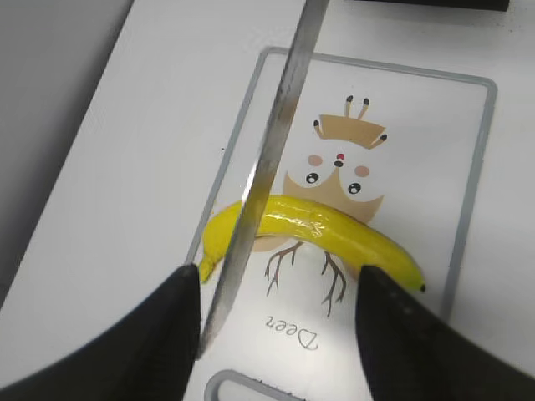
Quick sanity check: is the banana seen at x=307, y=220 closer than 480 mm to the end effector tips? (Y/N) Y.
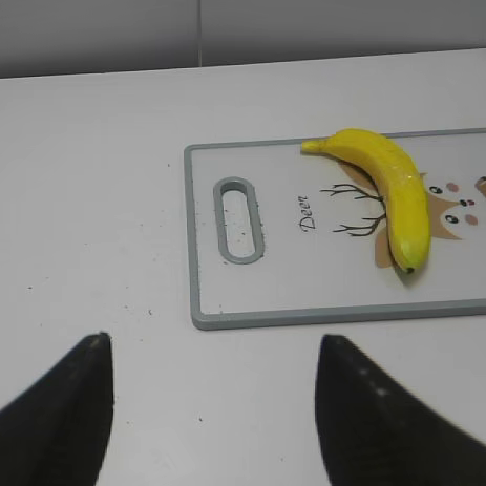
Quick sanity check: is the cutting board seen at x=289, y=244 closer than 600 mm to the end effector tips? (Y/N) Y.
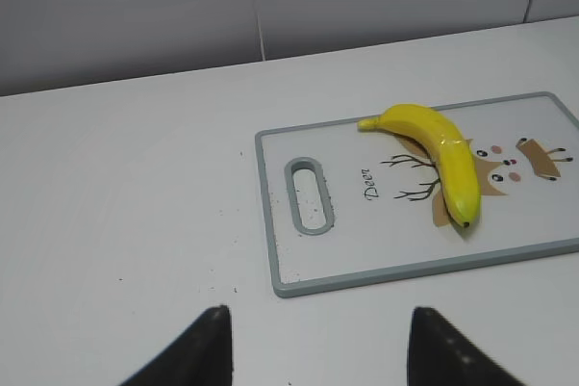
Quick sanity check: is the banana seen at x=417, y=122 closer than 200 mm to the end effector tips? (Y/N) N.
